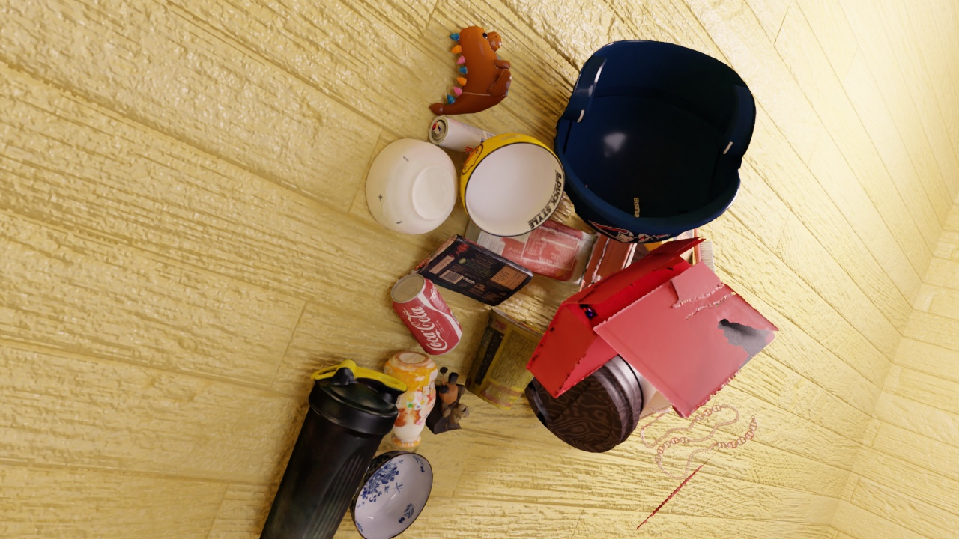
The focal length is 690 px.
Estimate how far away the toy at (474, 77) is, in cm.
76.5
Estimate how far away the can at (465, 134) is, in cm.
79.0
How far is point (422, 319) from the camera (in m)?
0.774
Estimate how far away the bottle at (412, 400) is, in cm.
80.8
